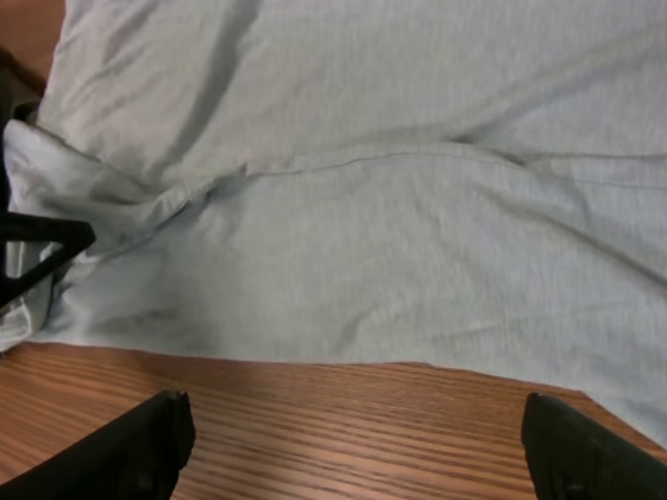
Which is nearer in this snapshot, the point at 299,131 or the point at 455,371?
the point at 455,371

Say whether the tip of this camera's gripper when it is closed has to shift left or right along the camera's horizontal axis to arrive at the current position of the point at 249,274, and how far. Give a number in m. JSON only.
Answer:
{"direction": "left", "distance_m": 0.058}

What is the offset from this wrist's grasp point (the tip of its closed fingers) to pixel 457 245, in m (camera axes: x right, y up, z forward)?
(0.060, 0.037, 0.138)

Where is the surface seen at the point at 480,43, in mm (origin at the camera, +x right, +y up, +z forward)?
(76, 106, 227)

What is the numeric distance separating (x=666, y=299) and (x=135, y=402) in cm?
34.5

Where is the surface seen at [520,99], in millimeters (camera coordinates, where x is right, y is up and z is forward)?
(93, 75, 218)

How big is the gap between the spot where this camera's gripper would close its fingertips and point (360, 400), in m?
0.173

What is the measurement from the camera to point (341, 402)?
26.5 cm

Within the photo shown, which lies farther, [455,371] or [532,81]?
[455,371]

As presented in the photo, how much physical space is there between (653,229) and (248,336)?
232mm

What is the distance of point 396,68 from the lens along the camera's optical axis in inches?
9.74

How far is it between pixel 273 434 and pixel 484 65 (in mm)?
248

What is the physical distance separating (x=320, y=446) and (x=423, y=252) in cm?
13.3

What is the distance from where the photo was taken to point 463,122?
0.231 metres

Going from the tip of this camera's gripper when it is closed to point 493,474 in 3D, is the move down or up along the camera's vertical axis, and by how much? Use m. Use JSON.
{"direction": "down", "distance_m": 0.080}

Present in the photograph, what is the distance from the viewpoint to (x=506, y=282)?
221 mm

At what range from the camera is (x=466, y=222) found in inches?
9.07

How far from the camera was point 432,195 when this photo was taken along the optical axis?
0.238 metres

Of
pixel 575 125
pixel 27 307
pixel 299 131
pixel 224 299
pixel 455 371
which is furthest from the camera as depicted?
pixel 27 307

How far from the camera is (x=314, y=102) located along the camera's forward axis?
0.891 feet

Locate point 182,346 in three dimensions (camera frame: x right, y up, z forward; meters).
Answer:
(-0.105, -0.068, 0.320)

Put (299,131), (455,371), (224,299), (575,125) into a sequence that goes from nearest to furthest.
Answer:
(575,125), (455,371), (299,131), (224,299)

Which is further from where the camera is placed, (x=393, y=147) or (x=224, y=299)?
(x=224, y=299)

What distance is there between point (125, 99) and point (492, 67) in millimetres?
268

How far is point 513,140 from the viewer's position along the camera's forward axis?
0.720 ft

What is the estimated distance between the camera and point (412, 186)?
244mm

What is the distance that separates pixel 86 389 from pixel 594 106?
0.401 meters
